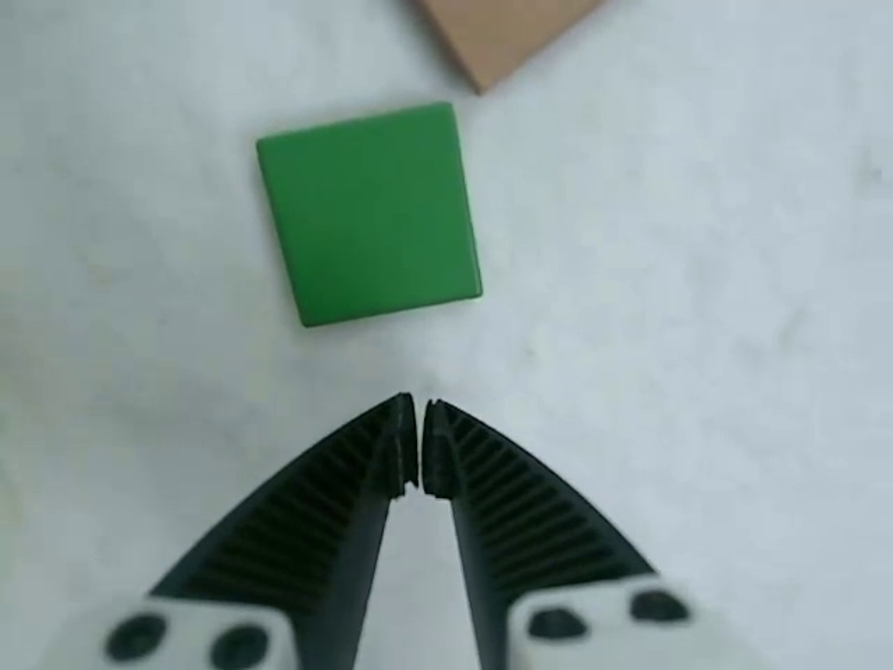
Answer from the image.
[request] Not the length, the width: how wide is the green square?
a) 76 millimetres
b) 35 millimetres
c) 16 millimetres
d) 8 millimetres
[reply] b
